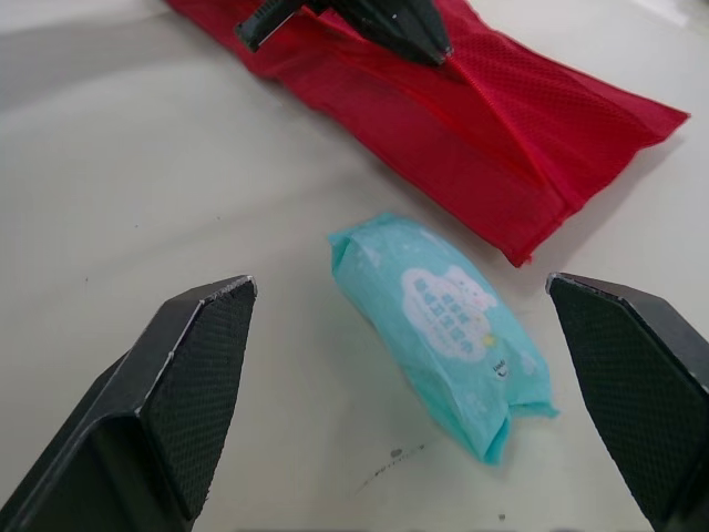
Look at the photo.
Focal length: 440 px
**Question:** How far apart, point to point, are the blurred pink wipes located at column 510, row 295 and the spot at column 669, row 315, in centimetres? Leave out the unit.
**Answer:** Not in view.

